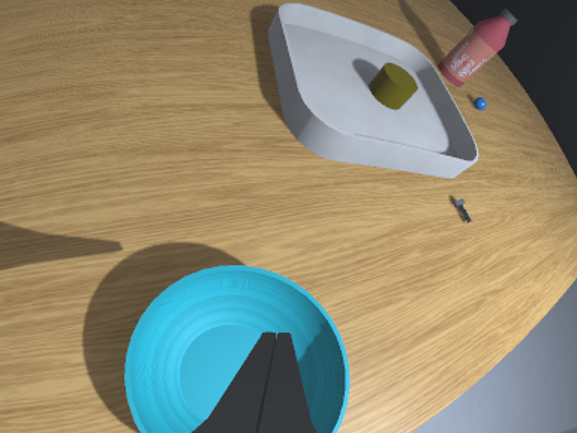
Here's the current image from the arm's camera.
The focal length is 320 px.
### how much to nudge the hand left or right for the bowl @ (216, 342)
Roughly 0.045 m left.

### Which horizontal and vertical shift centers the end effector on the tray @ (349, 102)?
Move 0.057 m right and 0.127 m up.

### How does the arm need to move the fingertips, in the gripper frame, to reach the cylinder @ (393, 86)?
To get to the cylinder @ (393, 86): 0.111 m right, 0.151 m up and 0.271 m forward.

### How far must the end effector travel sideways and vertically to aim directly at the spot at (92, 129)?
That's 0.159 m left and 0.096 m up.

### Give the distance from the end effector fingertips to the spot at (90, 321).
The fingertips are 0.129 m from the spot at (90, 321).

